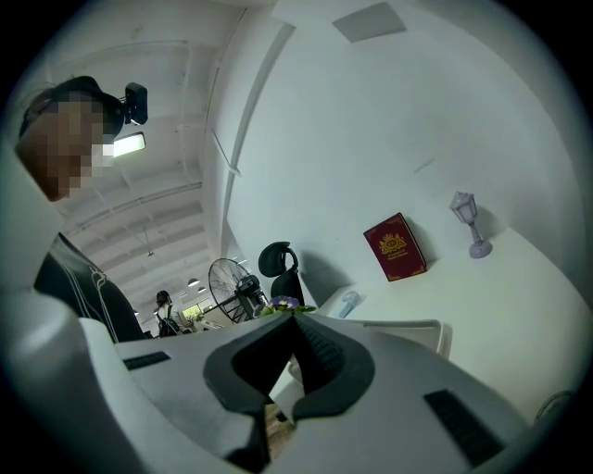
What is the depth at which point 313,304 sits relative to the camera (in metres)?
1.02

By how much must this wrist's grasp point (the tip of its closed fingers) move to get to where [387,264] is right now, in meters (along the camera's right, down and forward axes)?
(0.346, 0.040, 0.358)

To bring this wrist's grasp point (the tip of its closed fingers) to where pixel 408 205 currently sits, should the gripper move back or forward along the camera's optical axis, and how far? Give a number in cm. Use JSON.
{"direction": "forward", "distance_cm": 28.7}

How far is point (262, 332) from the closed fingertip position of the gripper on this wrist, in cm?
3.2

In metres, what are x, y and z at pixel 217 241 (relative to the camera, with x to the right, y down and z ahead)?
(-1.808, 0.042, 2.940)

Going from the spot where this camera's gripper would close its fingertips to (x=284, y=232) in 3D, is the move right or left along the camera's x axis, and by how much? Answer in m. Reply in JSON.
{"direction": "left", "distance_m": 0.076}

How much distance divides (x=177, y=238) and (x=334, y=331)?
4.63 m

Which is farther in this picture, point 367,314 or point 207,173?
point 207,173

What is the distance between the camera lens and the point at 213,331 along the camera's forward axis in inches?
2.89

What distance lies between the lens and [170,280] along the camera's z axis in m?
3.98

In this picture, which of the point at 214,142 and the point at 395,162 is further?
the point at 214,142

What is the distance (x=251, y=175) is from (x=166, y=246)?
3.96 metres

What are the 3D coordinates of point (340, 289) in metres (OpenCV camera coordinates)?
(0.242, 0.277, 0.731)

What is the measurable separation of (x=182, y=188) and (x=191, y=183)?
0.633 feet

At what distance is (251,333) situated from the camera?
0.08 meters

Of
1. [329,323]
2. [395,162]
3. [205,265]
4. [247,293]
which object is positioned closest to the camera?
[329,323]

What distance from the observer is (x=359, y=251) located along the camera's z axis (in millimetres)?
599

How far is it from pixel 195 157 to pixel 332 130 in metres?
2.58

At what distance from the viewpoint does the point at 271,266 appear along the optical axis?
2.178ft

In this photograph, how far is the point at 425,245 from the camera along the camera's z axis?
382 mm

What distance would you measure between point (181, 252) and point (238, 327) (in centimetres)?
505.0

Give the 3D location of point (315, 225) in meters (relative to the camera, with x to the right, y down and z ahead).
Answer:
(0.102, -0.075, 0.750)

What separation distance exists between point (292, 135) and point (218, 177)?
1.36 metres

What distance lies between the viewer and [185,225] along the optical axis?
3.23 m

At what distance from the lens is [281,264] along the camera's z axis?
736 millimetres

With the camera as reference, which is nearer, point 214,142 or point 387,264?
point 387,264

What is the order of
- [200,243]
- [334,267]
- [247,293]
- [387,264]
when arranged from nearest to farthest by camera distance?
1. [387,264]
2. [334,267]
3. [247,293]
4. [200,243]
